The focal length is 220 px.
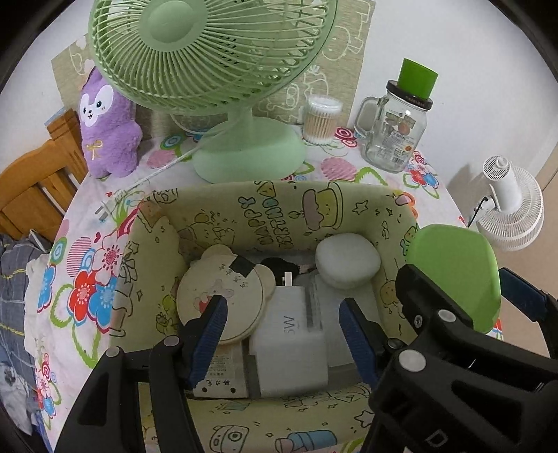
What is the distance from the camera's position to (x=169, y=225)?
14.9cm

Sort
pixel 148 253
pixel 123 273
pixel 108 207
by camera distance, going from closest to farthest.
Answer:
pixel 123 273
pixel 148 253
pixel 108 207

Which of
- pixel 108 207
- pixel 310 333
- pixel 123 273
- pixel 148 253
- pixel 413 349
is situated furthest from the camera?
pixel 108 207

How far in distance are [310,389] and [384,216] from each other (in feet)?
0.474

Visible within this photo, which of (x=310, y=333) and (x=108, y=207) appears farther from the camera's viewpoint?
(x=108, y=207)

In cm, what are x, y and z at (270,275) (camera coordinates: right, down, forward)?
(-0.8, 2.4, 16.3)

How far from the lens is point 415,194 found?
0.287m

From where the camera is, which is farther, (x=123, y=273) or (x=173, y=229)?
(x=173, y=229)

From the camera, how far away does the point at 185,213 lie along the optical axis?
0.481 ft

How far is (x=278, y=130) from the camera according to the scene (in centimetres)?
30.5

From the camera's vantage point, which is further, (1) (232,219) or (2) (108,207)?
(2) (108,207)

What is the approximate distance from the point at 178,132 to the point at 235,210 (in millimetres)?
321

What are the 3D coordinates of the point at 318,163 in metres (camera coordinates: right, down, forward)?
(0.056, -0.119, 0.300)

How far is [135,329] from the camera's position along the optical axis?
97mm

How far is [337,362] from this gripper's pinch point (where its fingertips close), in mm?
66

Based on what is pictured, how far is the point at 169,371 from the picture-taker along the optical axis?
5.3 centimetres

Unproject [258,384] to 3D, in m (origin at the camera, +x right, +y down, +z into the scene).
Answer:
(-0.017, 0.105, 0.134)

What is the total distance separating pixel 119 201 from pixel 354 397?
361 millimetres

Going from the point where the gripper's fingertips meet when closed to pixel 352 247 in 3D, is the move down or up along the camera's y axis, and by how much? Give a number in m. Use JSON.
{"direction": "up", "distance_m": 0.031}

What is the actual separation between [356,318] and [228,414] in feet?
0.306

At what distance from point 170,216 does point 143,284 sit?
56mm

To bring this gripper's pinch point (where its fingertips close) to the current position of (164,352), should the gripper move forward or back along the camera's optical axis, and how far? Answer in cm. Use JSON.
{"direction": "back", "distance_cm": 6.9}

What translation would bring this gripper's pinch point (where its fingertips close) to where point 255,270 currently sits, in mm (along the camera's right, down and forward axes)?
(-20, -14, 33)

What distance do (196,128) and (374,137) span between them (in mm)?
315

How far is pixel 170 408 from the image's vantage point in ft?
0.128

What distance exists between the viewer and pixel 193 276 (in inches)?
6.45

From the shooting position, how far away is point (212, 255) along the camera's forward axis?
173mm
